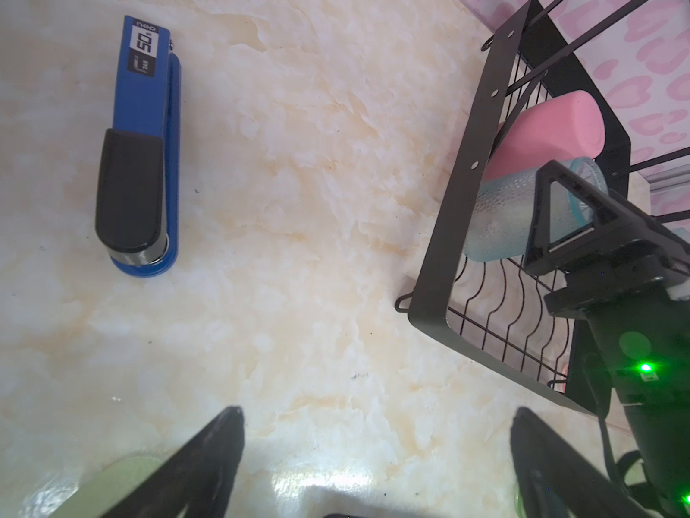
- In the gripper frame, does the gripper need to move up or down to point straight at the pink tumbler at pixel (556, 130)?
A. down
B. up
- B
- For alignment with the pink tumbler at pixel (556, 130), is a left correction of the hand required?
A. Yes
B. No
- B
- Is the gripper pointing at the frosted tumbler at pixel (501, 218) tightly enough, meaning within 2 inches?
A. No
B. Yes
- A
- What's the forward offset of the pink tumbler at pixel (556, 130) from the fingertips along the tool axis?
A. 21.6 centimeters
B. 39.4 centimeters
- A
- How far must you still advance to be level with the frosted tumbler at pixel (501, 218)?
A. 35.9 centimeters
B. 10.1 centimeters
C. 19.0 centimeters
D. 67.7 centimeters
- C
